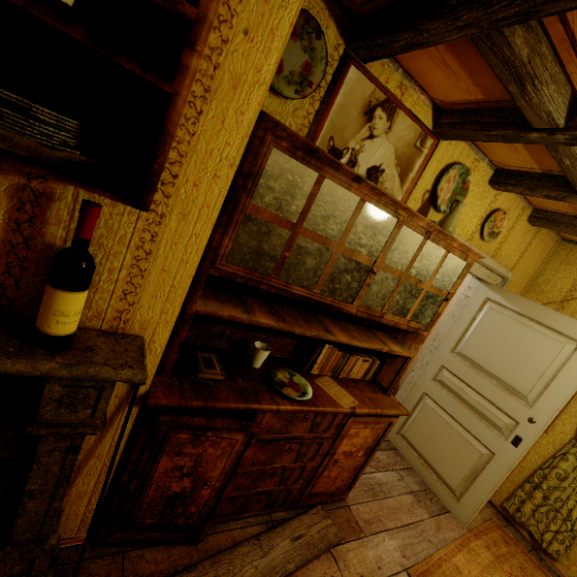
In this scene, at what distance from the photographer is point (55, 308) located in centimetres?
92

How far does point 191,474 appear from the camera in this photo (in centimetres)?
159

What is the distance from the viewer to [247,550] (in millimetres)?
1840

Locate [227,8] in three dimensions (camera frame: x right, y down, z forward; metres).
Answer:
(-0.18, -0.83, 0.92)

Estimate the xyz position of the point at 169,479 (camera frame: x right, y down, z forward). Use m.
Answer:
(-0.60, 0.96, 1.56)

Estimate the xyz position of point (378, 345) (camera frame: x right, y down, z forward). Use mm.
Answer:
(622, 394, 2143)

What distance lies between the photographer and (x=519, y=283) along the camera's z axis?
351 centimetres

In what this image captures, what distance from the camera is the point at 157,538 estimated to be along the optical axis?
65.8 inches

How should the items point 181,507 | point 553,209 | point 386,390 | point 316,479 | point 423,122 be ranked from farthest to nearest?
1. point 553,209
2. point 386,390
3. point 316,479
4. point 423,122
5. point 181,507

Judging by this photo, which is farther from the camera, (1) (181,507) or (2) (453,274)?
(2) (453,274)

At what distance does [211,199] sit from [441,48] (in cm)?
139

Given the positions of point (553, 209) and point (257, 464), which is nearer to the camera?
point (257, 464)

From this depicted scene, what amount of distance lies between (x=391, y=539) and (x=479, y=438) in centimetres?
124

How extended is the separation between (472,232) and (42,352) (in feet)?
10.1

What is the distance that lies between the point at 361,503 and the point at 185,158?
2.91 m

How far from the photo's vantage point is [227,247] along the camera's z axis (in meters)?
1.34

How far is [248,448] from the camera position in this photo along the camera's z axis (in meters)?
1.61

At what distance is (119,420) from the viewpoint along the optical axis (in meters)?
1.36

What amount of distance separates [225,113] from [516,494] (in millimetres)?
4308

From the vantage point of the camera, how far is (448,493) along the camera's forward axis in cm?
303

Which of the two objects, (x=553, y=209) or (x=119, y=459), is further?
(x=553, y=209)

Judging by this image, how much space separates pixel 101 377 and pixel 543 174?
9.77ft

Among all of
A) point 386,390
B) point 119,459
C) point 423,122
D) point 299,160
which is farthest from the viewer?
point 386,390
